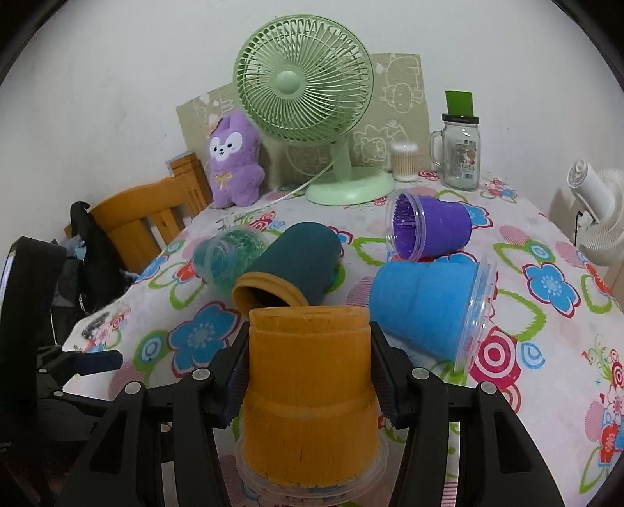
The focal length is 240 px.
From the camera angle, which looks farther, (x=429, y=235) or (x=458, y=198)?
(x=458, y=198)

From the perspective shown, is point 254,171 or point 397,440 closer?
point 397,440

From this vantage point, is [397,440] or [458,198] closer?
[397,440]

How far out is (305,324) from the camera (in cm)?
8.4

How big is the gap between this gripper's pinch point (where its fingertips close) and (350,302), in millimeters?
93

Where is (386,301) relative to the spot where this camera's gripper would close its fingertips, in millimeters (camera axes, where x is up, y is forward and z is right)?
(14, 21, 49)

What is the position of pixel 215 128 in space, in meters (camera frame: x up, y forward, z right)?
(0.315, 0.450, -0.215)

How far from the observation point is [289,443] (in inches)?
3.03

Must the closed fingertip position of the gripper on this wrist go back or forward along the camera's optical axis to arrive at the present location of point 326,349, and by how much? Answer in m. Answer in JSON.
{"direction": "back", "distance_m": 0.046}

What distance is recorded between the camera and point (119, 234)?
684mm

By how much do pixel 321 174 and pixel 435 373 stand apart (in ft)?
1.256

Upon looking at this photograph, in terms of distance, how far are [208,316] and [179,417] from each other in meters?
0.199

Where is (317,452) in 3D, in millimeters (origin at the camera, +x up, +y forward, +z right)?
(-75, 75, 3)

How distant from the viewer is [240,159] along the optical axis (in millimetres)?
449

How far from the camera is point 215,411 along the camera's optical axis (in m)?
0.062

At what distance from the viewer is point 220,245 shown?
21.2 cm

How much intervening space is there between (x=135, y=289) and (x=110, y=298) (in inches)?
23.77

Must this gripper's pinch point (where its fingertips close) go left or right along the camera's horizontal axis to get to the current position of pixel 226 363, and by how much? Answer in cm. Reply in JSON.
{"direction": "left", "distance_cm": 3.3}

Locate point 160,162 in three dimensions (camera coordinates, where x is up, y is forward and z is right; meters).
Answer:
(0.304, 0.555, -0.437)

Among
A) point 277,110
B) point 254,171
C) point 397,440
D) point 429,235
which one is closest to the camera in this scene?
point 397,440

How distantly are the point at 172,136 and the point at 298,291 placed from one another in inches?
24.40

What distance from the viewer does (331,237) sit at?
23.5cm

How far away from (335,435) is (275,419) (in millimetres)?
25

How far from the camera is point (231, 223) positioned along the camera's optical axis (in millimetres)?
426

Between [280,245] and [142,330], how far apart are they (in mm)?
205

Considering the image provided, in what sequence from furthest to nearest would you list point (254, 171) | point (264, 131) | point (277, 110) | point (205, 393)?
point (254, 171), point (264, 131), point (277, 110), point (205, 393)

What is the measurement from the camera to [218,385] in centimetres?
7.1
